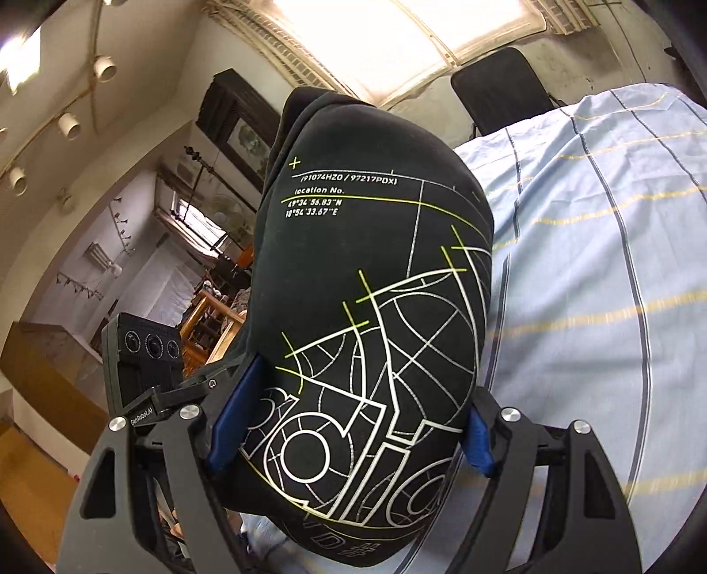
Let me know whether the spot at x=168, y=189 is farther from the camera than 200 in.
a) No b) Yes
a
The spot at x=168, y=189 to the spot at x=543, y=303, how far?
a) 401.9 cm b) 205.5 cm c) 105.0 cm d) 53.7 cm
a
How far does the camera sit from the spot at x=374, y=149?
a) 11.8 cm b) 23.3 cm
a
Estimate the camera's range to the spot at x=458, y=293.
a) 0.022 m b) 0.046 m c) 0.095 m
c
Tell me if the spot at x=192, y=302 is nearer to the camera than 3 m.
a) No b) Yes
a
